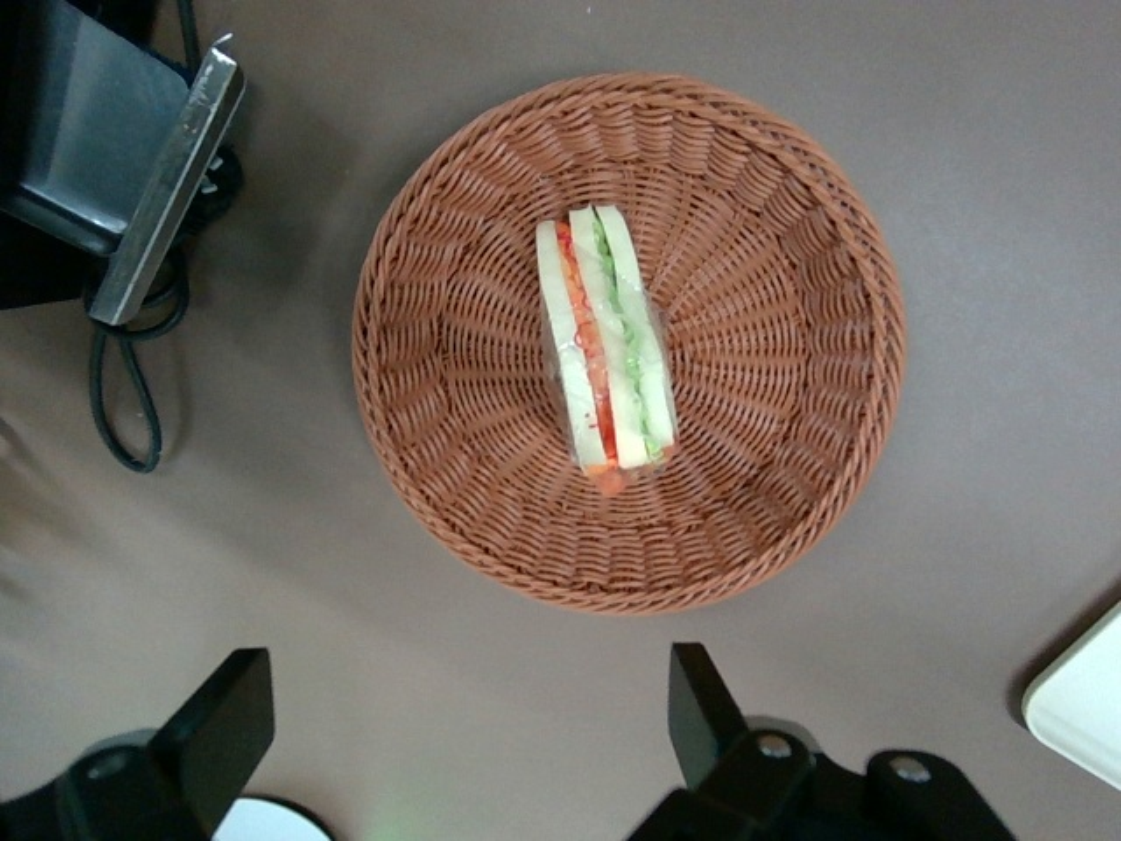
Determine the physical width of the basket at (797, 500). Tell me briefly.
The width of the basket at (797, 500) is 28.9 cm.
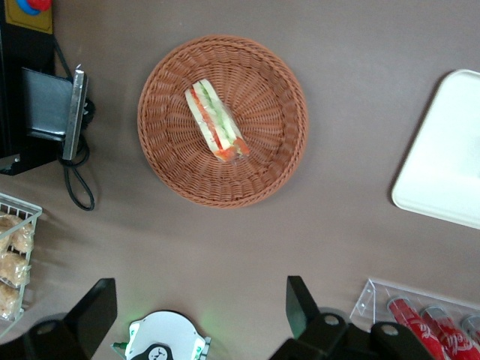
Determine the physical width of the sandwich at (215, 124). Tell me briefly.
The width of the sandwich at (215, 124) is 5.2 cm.
